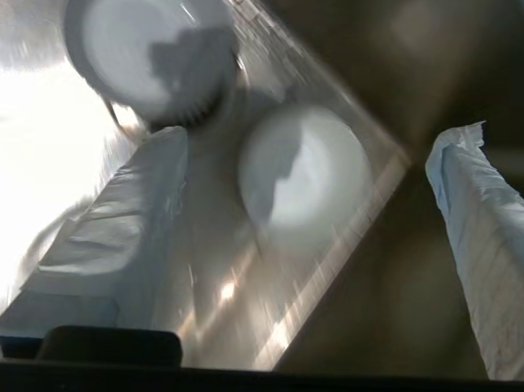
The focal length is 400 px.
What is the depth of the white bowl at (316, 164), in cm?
37.0
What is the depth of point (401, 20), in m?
0.272
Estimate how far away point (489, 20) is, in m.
0.230
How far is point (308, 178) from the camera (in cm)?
38.5
